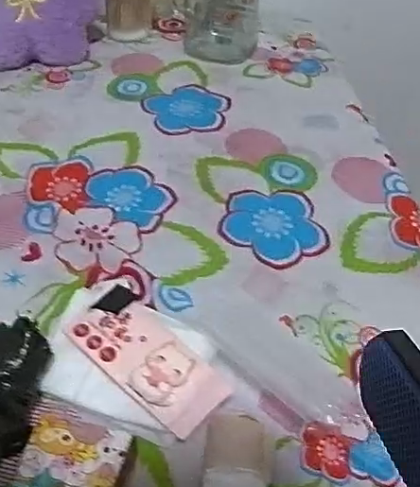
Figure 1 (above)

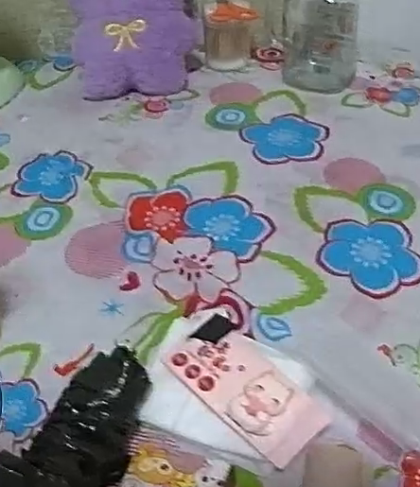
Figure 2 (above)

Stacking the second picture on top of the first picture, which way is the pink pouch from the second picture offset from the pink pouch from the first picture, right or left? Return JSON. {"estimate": "right"}
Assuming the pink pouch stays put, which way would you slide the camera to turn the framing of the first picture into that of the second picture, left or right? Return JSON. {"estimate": "left"}
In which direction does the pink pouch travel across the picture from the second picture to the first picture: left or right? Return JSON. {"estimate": "left"}
